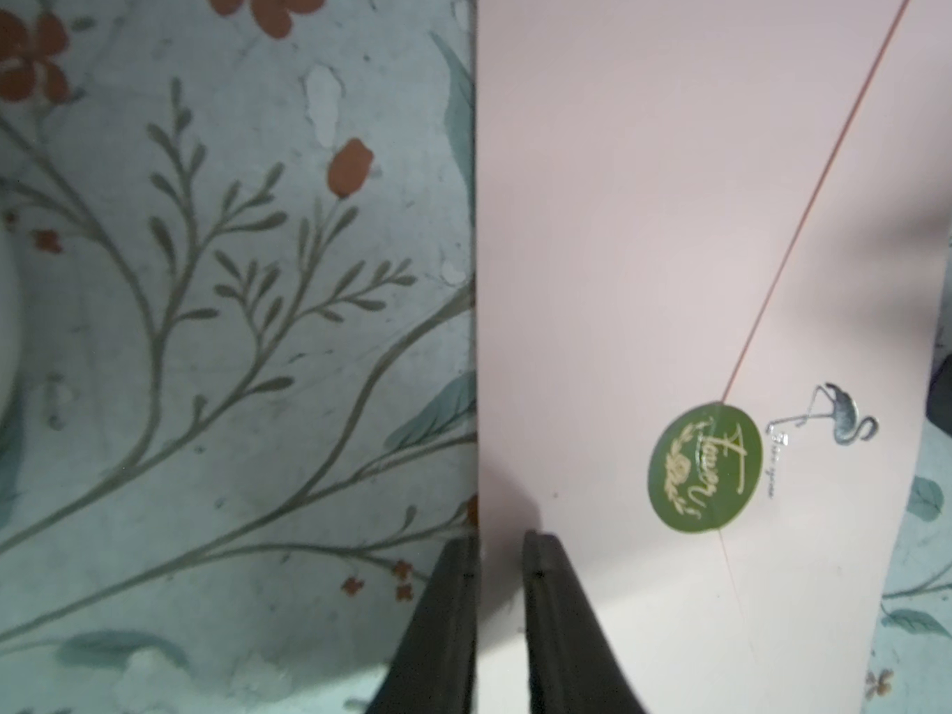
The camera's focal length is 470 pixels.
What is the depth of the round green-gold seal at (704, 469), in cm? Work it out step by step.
Physical span ~ 2.8 cm
Opposite edges: (686, 532), (724, 404)
Span in the image = sqrt((724 - 686)**2 + (532 - 404)**2) = 134 px
Depth = focal length * physical span / span in the image = 470 * 2.8 / 134 = 9.8 cm
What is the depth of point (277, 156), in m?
0.074
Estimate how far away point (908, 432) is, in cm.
11.6
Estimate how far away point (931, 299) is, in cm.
11.0
